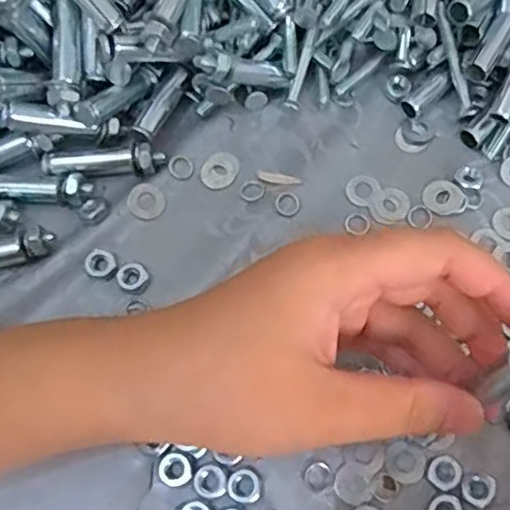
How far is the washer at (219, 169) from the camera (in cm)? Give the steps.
Endpoints: (199, 171), (239, 171)
Physical span: about 1.9 cm
Span in pixels = 239 - 199 = 40 px
Focal length: about 640 px
Distance = focal length * physical span / span in pixels = 640 * 1.9 / 40 = 30.4 cm
